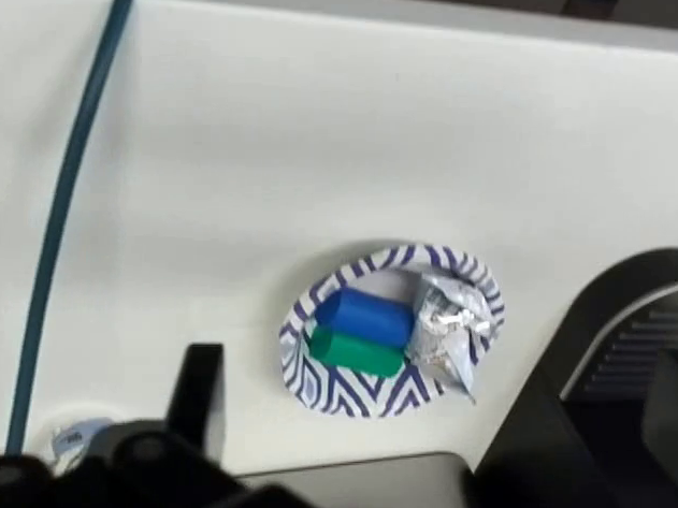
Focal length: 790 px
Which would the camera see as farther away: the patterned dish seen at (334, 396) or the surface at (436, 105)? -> The patterned dish seen at (334, 396) is the more distant one.
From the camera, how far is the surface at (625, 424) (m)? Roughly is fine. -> Maybe 0.58 m.
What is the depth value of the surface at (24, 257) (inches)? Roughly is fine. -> 17 in, roughly.
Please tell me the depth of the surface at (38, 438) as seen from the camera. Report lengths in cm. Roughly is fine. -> The camera is 53 cm from the surface at (38, 438).
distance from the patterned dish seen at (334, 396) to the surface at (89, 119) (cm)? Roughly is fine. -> Approximately 26 cm.
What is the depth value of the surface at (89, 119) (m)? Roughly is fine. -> It's roughly 0.36 m from the lens.
